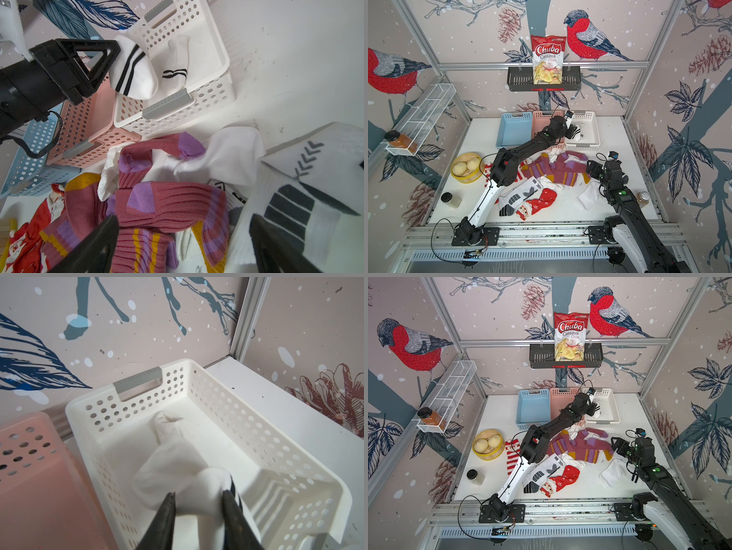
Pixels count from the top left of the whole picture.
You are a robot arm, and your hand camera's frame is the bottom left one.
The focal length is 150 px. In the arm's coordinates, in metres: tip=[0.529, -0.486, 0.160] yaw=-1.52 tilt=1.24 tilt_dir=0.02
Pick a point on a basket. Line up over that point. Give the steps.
Basket: at (239, 409)
Where the gripper would land: (197, 497)
Gap right in the picture: about 0.075 m
Gap up in the picture: about 0.143 m
Picture right, in the arm's axes = (cos(yaw), sin(yaw)) = (cos(-1.52), sin(-1.52)) = (0.051, -0.999)
Picture up, in the arm's axes = (-sin(yaw), cos(yaw)) = (0.999, 0.051)
Move = gap right * picture right + gap up * picture up = 0.075 * (0.051, -0.999) + 0.143 * (0.999, 0.051) = (0.147, -0.068) m
Goal = tip + move = (0.529, -0.486) + (0.147, -0.068) = (0.676, -0.554) m
Length of the move = sqrt(0.147^2 + (-0.068)^2) = 0.162 m
Lined up already (within 0.02 m)? 0.162 >= 0.02, so no
